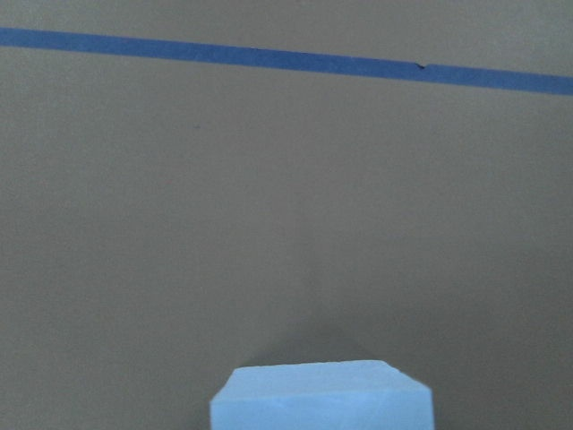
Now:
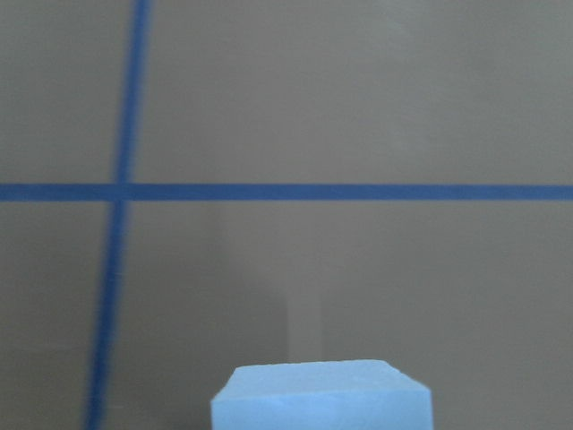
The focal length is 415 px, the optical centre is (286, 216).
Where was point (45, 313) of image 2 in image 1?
[565, 215]
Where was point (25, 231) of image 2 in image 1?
[532, 125]
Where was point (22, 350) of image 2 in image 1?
[547, 253]
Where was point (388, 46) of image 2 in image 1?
out of view
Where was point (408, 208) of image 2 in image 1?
out of view
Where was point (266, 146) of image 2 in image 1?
out of view
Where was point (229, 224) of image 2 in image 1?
out of view
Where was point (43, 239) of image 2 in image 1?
[552, 135]
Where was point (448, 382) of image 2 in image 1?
out of view
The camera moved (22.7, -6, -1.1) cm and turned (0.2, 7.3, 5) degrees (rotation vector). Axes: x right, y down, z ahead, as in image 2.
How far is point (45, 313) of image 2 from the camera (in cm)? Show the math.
In image 1: (565, 215)
Lens distortion: small
Without the rotation = (565, 215) rotated by (-0.2, -7.3, -5) degrees = (493, 196)
Parallax in x = 493 − 45 = 448 px
Pixels from centre = 493 − 286 = 207 px
Depth = (focal length × move right − pixels from centre × move ahead) / parallax = (415 × 22.7 − 207 × (-1.1)) / 448 = (9420.5 − (-227.7)) / 448 = 9648.2 / 448 = 21.5 cm
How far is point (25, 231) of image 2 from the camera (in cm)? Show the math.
In image 1: (532, 125)
Lens distortion: small
Without the rotation = (532, 125) rotated by (-0.2, -7.3, -5) degrees = (457, 115)
Parallax in x = 457 − 25 = 432 px
Pixels from centre = 457 − 286 = 171 px
Depth = (focal length × move right − pixels from centre × move ahead) / parallax = (415 × 22.7 − 171 × (-1.1)) / 432 = (9420.5 − (-188.1)) / 432 = 9608.6 / 432 = 22.2 cm
